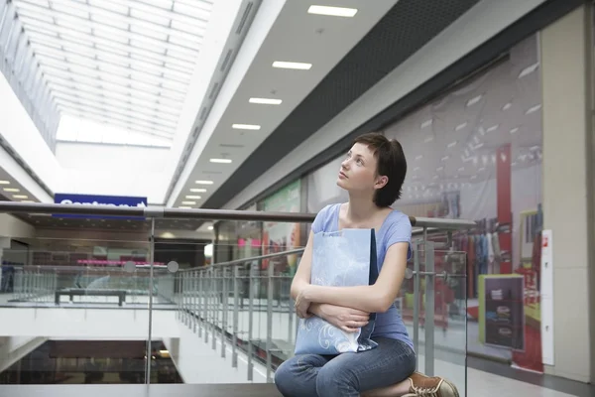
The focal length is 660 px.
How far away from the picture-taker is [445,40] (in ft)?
28.5

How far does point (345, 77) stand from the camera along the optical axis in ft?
34.6

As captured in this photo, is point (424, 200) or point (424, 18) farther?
point (424, 200)

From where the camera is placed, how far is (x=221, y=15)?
10570 millimetres

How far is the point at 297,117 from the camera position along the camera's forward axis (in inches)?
521

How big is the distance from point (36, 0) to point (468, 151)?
37.2 ft

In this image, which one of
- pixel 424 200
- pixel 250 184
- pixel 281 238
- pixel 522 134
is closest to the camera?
pixel 522 134

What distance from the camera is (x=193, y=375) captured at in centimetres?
458

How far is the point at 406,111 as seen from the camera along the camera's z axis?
10.4 metres

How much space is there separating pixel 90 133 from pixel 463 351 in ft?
113

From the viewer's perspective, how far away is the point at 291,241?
18.0 meters

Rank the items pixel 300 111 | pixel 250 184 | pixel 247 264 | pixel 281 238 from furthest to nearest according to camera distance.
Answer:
pixel 250 184 > pixel 281 238 > pixel 300 111 > pixel 247 264

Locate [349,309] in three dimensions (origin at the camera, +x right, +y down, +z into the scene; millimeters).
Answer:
(167, 354, 2121)

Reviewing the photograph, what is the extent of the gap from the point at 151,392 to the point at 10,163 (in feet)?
58.0

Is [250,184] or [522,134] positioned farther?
[250,184]

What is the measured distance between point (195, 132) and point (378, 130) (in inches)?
266

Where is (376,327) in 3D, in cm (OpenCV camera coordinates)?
(27, 44, 228)

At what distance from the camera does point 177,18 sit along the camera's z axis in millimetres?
13977

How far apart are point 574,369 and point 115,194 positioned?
99.6 feet

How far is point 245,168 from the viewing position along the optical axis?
1944cm

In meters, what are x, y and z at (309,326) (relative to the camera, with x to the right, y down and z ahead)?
(0.04, 0.43, 2.25)

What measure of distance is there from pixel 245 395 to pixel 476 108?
20.4 ft

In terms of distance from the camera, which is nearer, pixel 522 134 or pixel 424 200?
pixel 522 134
